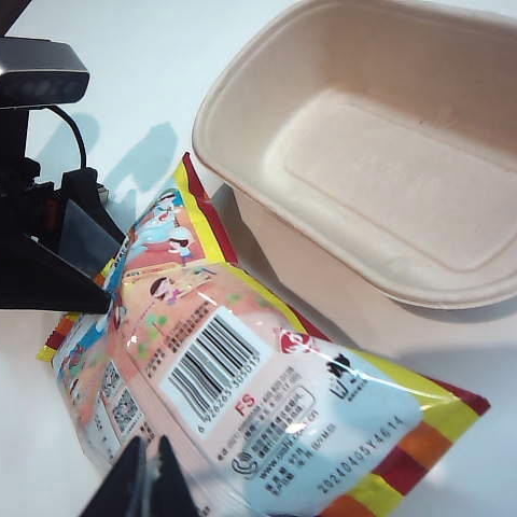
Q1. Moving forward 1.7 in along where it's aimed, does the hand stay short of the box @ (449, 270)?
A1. yes

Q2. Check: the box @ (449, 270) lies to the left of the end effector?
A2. no

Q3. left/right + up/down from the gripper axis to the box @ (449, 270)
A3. right 4.3 in / down 1.1 in

